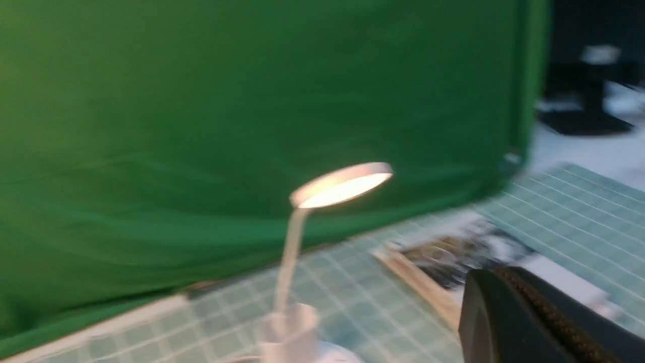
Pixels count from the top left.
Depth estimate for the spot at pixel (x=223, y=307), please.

639 mm

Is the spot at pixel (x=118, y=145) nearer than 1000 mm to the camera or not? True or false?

True

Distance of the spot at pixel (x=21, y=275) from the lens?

576 mm

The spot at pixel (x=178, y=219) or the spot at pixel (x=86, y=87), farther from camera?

The spot at pixel (x=178, y=219)

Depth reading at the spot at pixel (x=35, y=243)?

564 mm

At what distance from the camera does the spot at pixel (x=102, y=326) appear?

616 mm

